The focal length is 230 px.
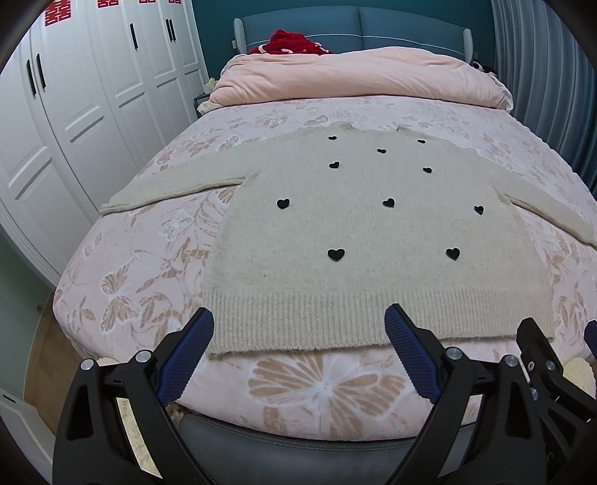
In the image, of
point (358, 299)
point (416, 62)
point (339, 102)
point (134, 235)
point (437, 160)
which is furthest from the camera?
point (416, 62)

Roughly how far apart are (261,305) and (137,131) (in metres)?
1.46

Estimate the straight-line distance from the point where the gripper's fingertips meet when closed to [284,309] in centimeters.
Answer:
11.2

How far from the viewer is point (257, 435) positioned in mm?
174

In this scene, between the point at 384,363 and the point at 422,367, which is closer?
the point at 422,367

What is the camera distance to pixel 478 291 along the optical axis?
206 millimetres

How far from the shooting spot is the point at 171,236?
33.8 cm

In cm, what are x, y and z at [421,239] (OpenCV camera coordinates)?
(16.1, -0.4, 26.9)

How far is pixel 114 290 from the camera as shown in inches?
10.60

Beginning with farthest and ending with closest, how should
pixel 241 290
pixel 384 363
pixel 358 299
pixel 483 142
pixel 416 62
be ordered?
pixel 416 62
pixel 483 142
pixel 241 290
pixel 358 299
pixel 384 363

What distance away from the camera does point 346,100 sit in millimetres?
776

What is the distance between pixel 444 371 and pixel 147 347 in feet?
0.96

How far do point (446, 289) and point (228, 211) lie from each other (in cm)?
32.5

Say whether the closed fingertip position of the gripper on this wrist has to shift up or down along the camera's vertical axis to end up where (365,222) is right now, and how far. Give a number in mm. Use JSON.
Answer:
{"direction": "up", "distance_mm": 62}

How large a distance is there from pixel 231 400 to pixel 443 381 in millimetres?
206

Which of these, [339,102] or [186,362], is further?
[339,102]

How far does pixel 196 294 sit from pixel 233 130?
575 millimetres

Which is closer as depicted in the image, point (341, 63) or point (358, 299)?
point (358, 299)

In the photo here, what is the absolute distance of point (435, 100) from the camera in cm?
82.8

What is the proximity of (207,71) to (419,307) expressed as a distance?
2400mm

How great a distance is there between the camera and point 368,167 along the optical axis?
40.0 centimetres

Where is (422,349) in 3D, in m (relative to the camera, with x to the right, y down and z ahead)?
(0.044, 0.038, 0.067)

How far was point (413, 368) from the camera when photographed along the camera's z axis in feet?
0.23

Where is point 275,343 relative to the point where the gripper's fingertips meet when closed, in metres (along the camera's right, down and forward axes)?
(-0.022, 0.065, 0.080)

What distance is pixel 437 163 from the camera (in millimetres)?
400

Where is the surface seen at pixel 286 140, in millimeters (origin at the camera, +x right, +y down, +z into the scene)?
(-29, -242, 509)

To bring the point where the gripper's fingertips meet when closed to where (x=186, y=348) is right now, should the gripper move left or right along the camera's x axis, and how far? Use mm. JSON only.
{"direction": "left", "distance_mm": 44}
